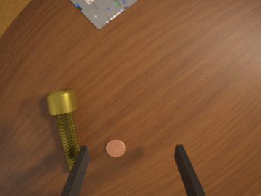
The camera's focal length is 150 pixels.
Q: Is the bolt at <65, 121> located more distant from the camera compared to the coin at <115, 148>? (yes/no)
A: no
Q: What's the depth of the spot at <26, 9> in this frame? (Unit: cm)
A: ~13.5 cm
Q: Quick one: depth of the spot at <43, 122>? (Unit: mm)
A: ~162 mm
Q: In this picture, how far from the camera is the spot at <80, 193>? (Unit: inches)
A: ~7.2 in
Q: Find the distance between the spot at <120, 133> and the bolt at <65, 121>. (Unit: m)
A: ~0.062 m
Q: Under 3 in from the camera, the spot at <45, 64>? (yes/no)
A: no
